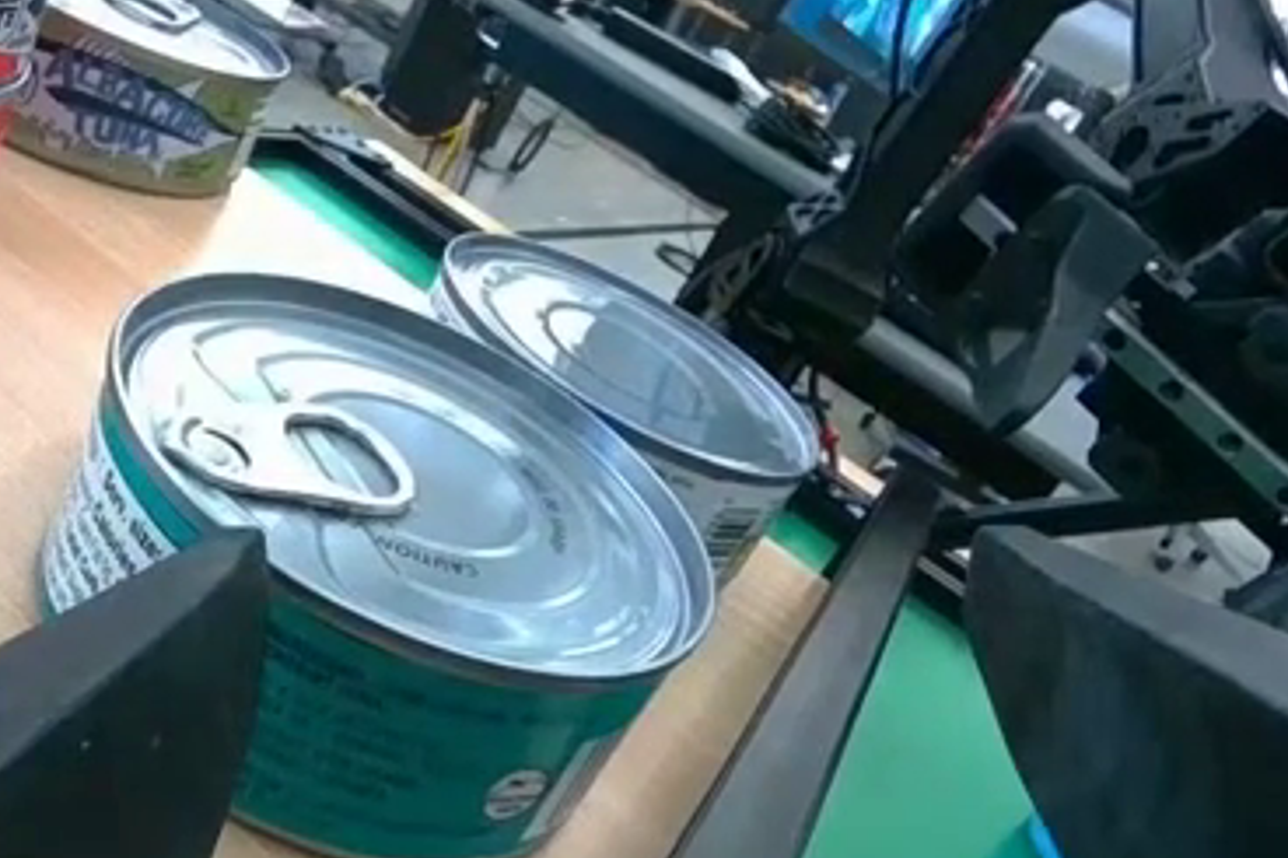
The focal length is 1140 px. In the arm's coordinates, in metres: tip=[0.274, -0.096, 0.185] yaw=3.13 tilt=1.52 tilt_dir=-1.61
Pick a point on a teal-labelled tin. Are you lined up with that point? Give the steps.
Teal-labelled tin: pixel (372, 558)
Spot straight below the gripper: (489, 751)
Gap right in the picture: about -0.018 m
Gap up in the picture: about 0.016 m
Picture right, in the arm's axes = (cos(yaw), sin(yaw)) = (cos(3.13), sin(3.13)) = (-1.000, 0.012)
Picture up, in the arm's axes = (-sin(yaw), cos(yaw)) = (-0.012, -1.000)
Move = gap right * picture right + gap up * picture up = -0.018 * (-1.000, 0.012) + 0.016 * (-0.012, -1.000) = (0.018, -0.016) m
Goal = tip + move = (0.274, -0.096) + (0.018, -0.016) = (0.292, -0.112) m
Distance to move = sqrt(0.018^2 + (-0.016)^2) = 0.024 m
Lined up (within 0.02 m)? 0.024 >= 0.02, so no
